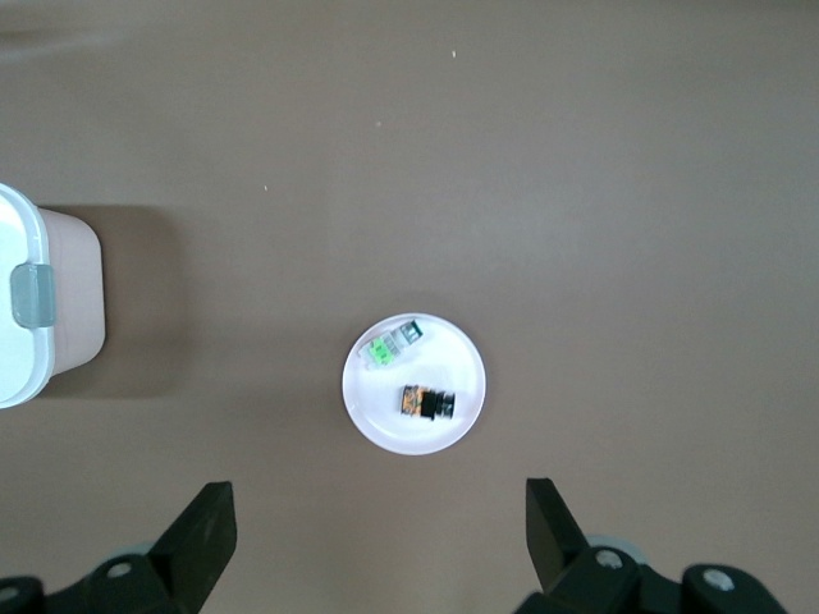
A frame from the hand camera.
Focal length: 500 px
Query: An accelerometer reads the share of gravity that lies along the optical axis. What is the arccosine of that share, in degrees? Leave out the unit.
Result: 5
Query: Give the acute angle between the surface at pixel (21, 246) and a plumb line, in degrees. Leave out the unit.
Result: 86
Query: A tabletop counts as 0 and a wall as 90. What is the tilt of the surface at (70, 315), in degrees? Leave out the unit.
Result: 79
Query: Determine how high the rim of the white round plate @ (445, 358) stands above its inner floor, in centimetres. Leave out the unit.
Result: 1.4
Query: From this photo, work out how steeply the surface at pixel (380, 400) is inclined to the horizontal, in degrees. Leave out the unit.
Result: 2
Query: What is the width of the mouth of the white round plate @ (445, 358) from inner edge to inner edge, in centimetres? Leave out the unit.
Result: 17.3
